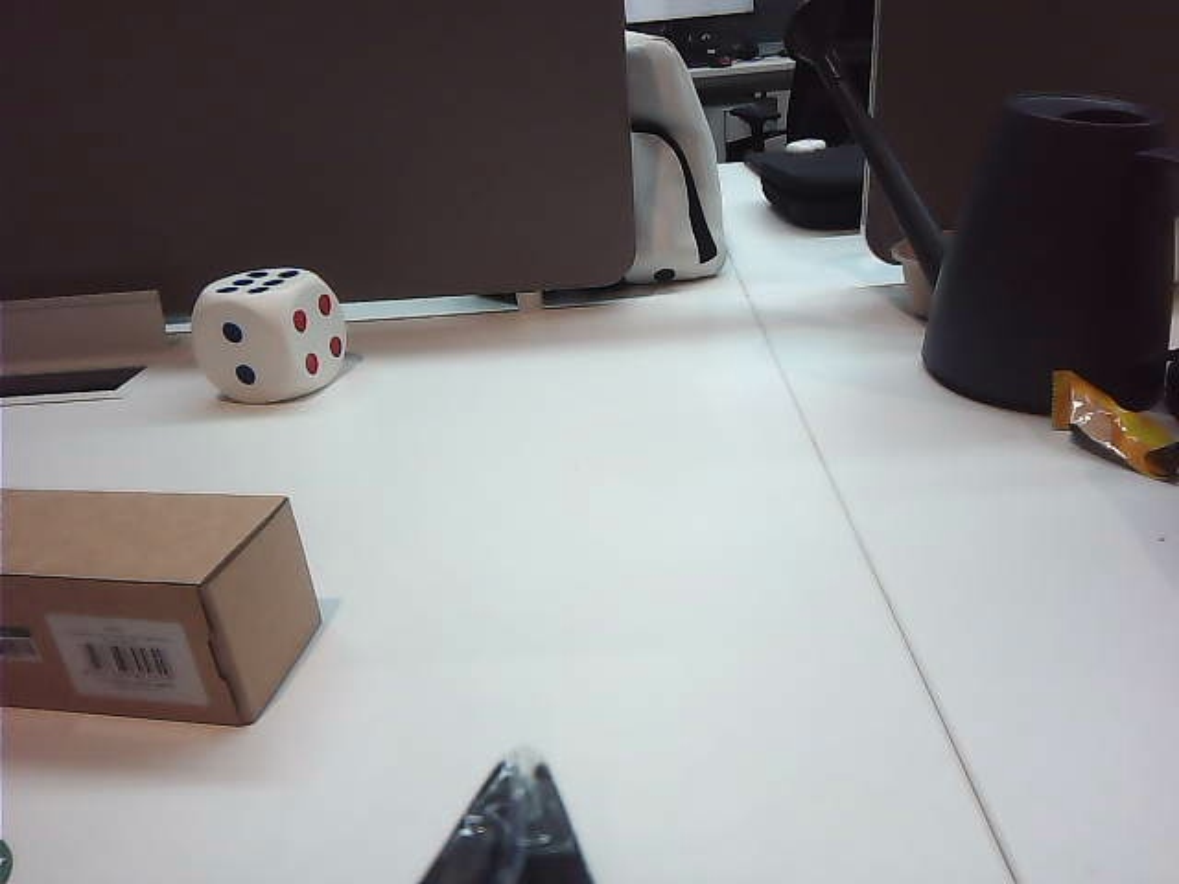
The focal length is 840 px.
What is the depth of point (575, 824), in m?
0.278
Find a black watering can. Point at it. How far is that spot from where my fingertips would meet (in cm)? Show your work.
Where the fingertips would meet: pixel (521, 765), depth ≈ 9.6 cm
Black watering can: pixel (1060, 249), depth ≈ 48.2 cm
Ahead = object depth - fingertip depth = 48.2 - 9.6 = 38.6 cm
Right of the fingertips ≈ 27.2 cm
Down from the fingertips ≈ -14.6 cm
Straight-line distance = √(ahead² + right² + down²) = √(38.6² + 27.2² + (-14.6)²) = 49.4 cm
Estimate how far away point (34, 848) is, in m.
0.284
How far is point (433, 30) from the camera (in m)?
0.645
